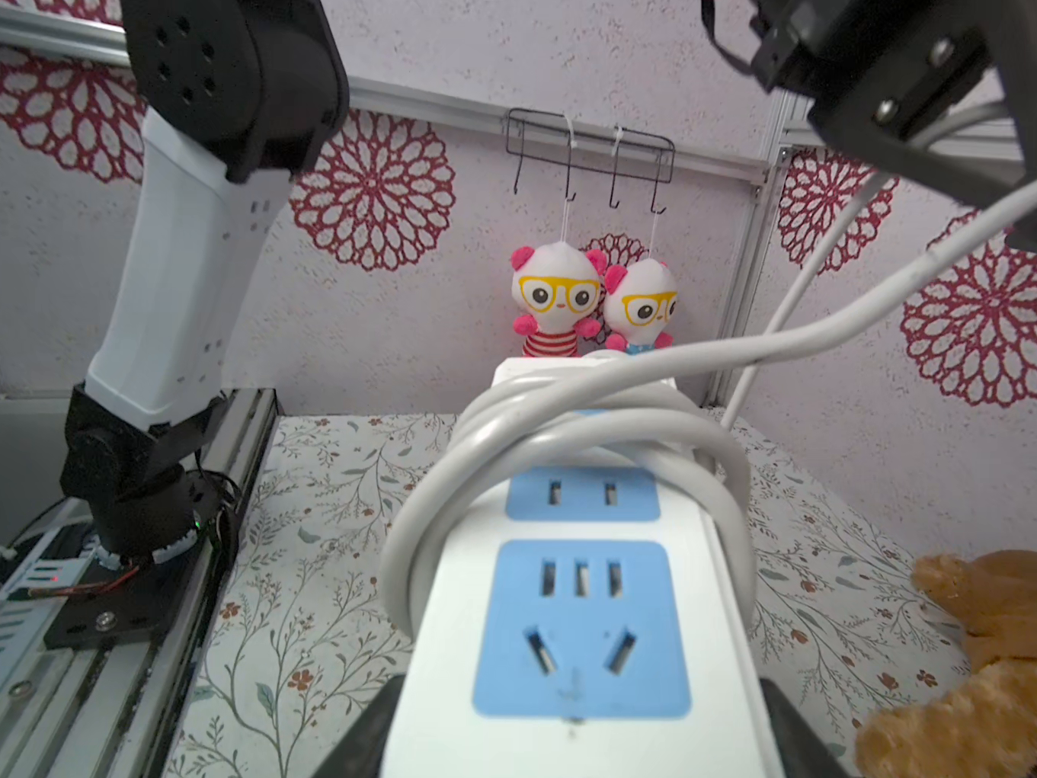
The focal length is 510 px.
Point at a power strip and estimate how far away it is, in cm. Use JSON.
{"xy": [584, 760], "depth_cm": 6.7}
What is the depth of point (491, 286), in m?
0.762
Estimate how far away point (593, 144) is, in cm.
71.2
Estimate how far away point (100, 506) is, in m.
0.387
